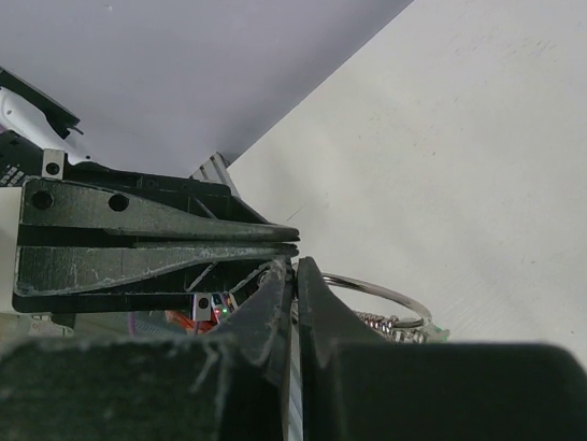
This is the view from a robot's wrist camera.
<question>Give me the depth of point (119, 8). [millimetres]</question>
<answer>620 millimetres</answer>
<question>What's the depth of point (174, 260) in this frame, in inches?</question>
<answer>7.0 inches</answer>
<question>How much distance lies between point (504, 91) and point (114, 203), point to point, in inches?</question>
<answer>20.9 inches</answer>
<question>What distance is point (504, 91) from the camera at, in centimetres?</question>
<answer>54.4 centimetres</answer>
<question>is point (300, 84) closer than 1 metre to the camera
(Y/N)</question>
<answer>Y</answer>
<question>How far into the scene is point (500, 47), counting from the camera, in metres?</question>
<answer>0.580 metres</answer>
